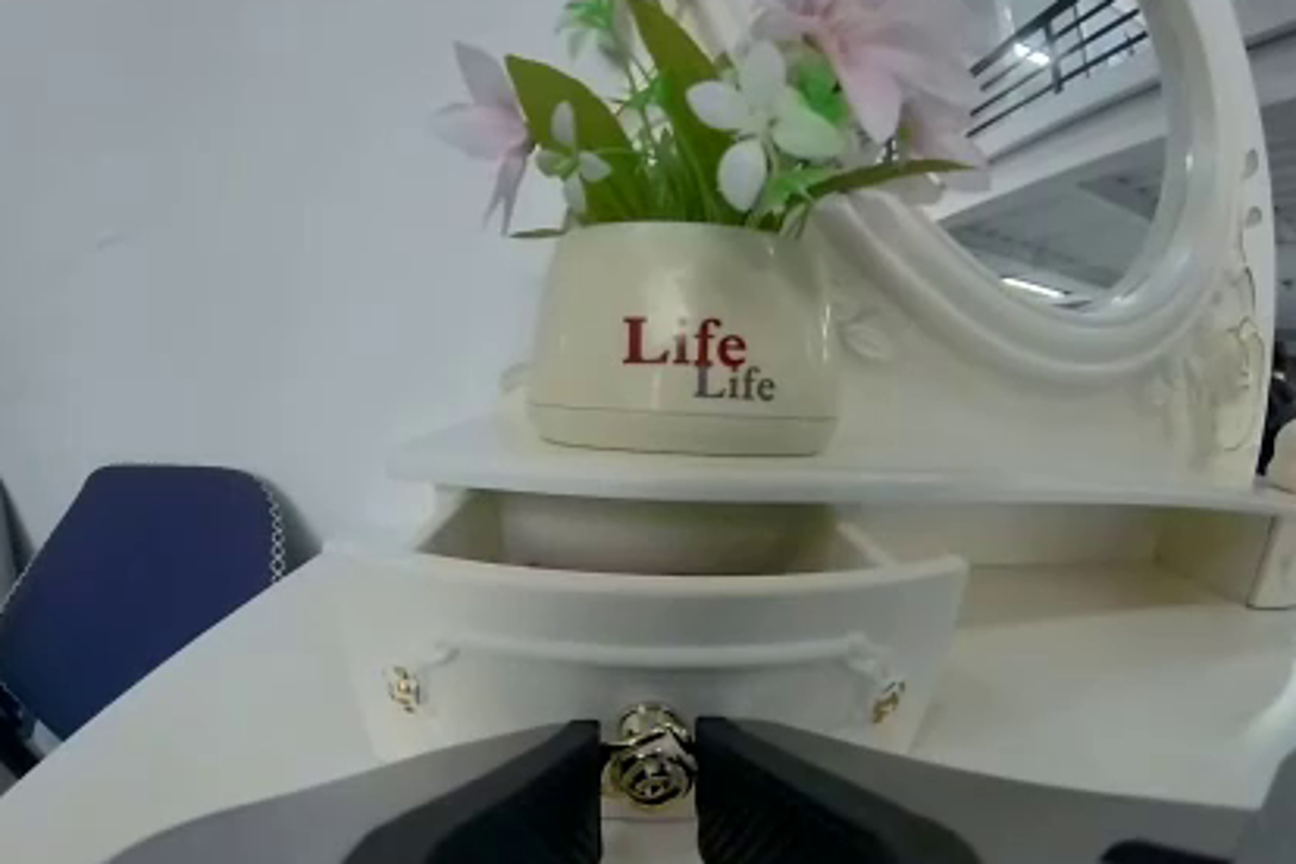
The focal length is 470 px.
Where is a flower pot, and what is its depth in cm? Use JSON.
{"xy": [680, 339], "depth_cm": 14.2}
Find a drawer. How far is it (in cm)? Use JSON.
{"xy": [464, 640], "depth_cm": 10.4}
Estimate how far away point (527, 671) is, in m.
0.104
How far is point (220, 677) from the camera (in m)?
0.155
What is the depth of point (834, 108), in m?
0.078
